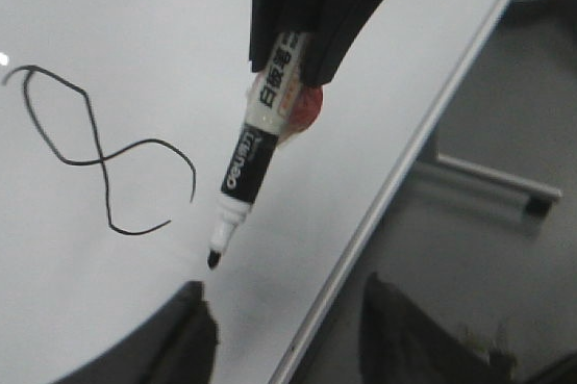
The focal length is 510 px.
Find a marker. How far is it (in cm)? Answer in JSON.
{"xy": [276, 87], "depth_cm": 18.6}
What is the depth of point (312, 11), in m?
0.175
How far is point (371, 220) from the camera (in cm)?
47.8
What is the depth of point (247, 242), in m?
0.404
